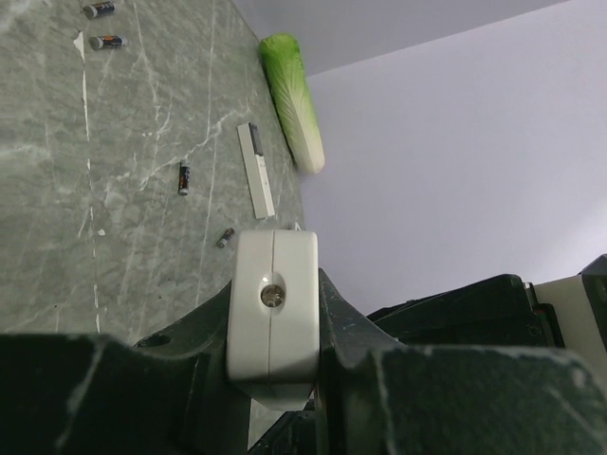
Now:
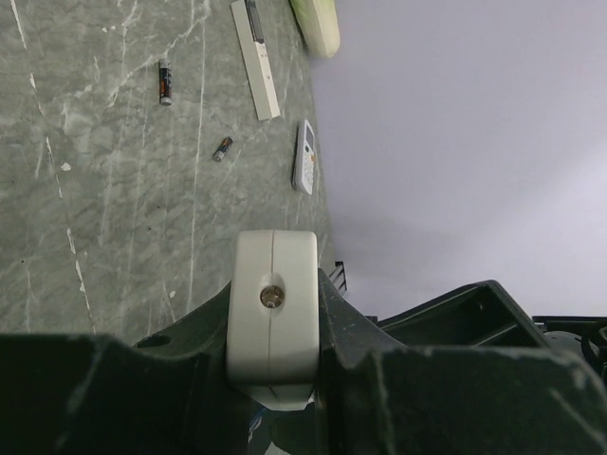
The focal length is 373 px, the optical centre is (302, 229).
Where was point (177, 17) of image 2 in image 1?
[197, 132]
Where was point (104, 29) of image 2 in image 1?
[144, 134]
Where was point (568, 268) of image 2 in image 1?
hidden
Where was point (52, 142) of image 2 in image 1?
[95, 211]
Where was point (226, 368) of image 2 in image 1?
on the gripper
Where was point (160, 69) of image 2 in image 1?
[181, 167]
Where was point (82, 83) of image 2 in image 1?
[122, 170]
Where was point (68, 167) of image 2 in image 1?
[103, 233]
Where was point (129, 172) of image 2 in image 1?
[149, 244]
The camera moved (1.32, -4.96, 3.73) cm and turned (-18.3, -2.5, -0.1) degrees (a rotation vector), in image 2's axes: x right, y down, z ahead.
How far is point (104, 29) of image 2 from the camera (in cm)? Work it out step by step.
In image 1: (144, 134)
Lens distortion: small
With the camera's turn undone = (144, 134) rotated by (18.3, 2.5, 0.1) degrees = (142, -6)
Shift in x = 142 - 104 = 38 px
Pixels from centre = 142 - 302 = -160 px
Depth = (focal length × move right - pixels from centre × move ahead) / shift = (373 × 1.32 - (-160) × 3.73) / 38 = (492.36 - (-596.8)) / 38 = 1089.16 / 38 = 28.7 cm
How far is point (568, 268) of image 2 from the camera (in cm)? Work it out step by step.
In image 1: hidden, so can't triangulate
Depth ≈ 72.3 cm
